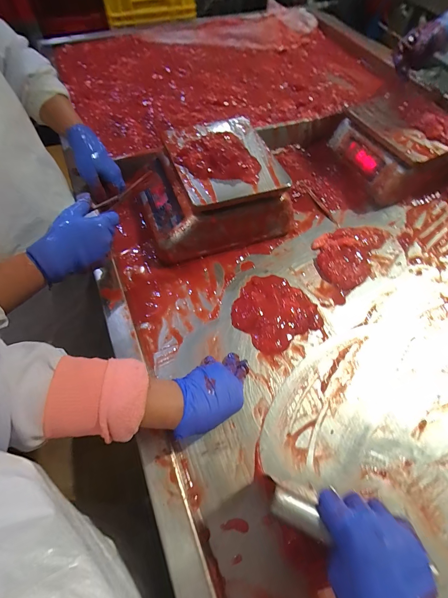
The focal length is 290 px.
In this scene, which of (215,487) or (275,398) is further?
(275,398)

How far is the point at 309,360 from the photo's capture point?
484mm

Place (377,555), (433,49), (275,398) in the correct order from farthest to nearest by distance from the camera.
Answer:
(433,49), (275,398), (377,555)

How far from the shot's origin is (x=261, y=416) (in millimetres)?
433

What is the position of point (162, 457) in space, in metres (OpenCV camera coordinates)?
(-0.077, 0.198, 0.367)

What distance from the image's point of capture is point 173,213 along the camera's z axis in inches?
20.79

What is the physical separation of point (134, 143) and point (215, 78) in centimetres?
31.7

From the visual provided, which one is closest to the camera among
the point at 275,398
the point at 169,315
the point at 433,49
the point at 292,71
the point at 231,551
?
the point at 231,551

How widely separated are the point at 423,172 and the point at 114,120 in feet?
2.44

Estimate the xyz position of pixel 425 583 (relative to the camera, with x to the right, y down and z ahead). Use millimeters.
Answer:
(162, 228, 236)

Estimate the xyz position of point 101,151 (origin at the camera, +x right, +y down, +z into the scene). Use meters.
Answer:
(-0.240, -0.290, 0.578)

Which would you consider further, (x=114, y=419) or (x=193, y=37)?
(x=193, y=37)

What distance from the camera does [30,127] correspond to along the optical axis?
1.427ft

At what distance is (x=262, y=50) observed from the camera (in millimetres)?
961

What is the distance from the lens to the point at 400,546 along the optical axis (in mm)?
248

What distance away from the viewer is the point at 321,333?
50.8 centimetres

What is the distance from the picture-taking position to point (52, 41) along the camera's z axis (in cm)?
95.8

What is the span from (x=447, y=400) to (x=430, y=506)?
0.504ft

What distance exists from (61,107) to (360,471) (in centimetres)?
79.4

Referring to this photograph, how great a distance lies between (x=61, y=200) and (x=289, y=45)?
95.2 cm

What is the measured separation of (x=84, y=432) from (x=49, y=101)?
59.2 cm

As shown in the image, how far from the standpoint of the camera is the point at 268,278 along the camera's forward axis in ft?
1.84

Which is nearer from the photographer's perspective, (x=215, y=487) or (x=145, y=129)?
(x=215, y=487)
